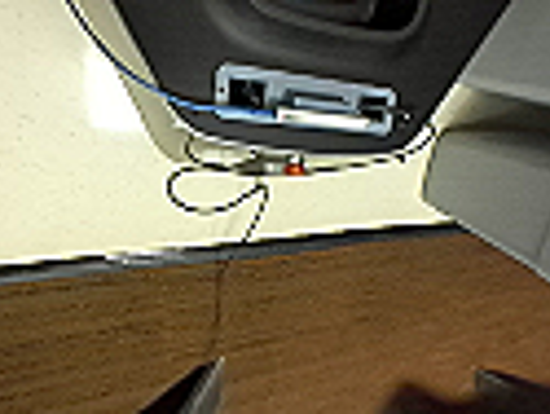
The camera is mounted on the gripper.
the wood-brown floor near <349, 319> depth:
1.089 m
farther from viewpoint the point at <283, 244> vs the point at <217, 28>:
the point at <283, 244>
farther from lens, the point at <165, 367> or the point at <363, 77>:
the point at <165, 367>
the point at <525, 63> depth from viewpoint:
0.740 m
